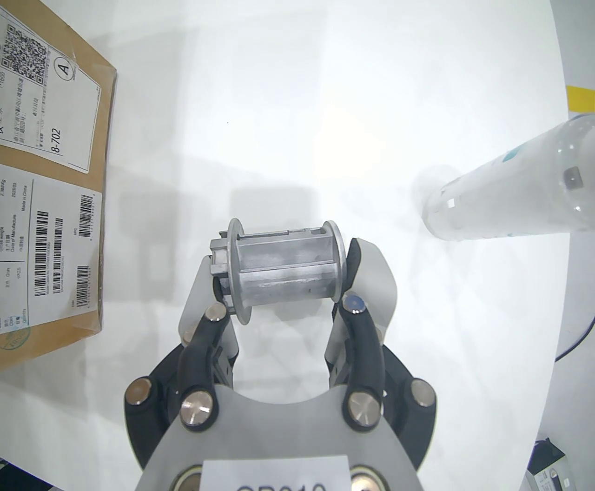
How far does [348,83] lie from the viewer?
0.160 metres

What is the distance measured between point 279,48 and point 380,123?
0.098 meters

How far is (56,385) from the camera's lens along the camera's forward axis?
0.202 meters

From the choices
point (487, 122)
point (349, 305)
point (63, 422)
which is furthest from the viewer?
point (63, 422)

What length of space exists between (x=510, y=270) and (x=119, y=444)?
14.05 inches

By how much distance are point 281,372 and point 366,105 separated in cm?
21.1

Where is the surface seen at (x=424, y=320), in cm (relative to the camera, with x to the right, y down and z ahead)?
(9.7, 5.3, 15.9)

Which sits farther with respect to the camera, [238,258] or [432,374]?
[432,374]

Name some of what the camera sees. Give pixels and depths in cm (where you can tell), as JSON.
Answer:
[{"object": "clear bottle", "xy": [507, 190]}, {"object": "metal spool", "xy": [287, 260], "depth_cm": 10.0}]

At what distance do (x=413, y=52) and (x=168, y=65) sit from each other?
194 millimetres

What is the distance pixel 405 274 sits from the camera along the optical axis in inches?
6.30

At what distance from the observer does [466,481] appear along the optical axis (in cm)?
15.8

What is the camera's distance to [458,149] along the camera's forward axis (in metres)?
0.152

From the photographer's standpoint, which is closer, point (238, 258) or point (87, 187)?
point (238, 258)

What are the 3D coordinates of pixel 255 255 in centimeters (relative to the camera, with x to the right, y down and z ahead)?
(-1.5, 0.5, 10.1)

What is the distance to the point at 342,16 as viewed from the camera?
0.519ft

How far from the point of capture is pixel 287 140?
16.7 centimetres

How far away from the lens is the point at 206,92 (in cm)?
17.3
